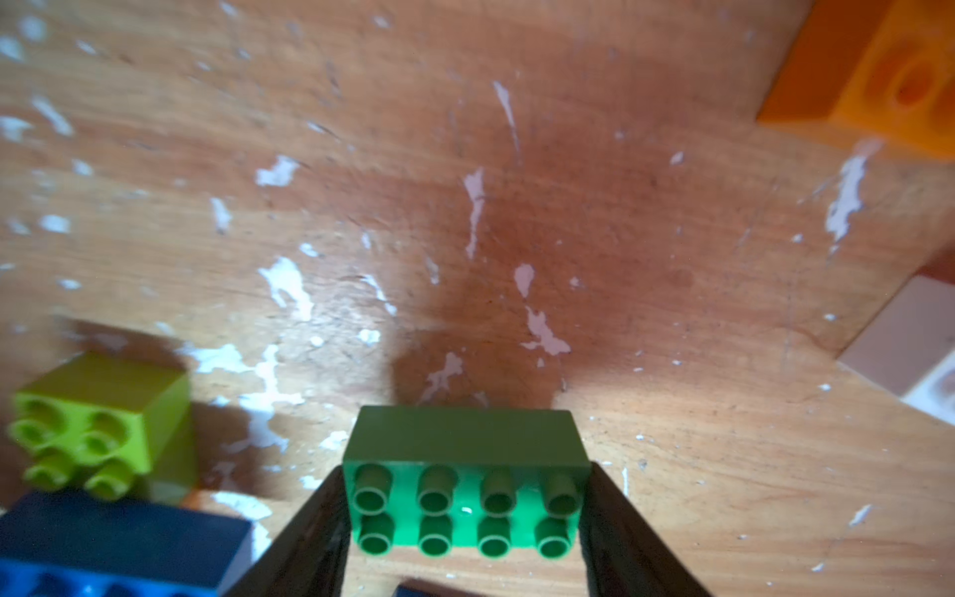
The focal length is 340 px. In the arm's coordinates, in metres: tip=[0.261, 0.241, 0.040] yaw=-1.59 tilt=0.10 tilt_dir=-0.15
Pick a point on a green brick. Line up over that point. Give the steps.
Green brick: at (468, 465)
Spot straight below the gripper: (470, 483)
Offset right in the picture ≈ -0.001 m
Offset up in the picture ≈ 0.016 m
Picture right, in the arm's axes = (cos(yaw), sin(yaw)) = (cos(-1.59), sin(-1.59)) = (-0.019, -1.000)
Picture up, in the arm's axes = (-sin(yaw), cos(yaw)) = (1.000, -0.019)
Move = offset right · picture right + offset up · picture up = -0.001 · (-0.019, -1.000) + 0.016 · (1.000, -0.019) = (0.016, 0.001) m
Goal = tip + move = (0.261, 0.241) + (0.016, 0.001) = (0.277, 0.242) m
Length of the move = √(0.016² + 0.001²) = 0.016 m
Lined up before moving (within 0.02 m)? 0.016 < 0.02, so yes
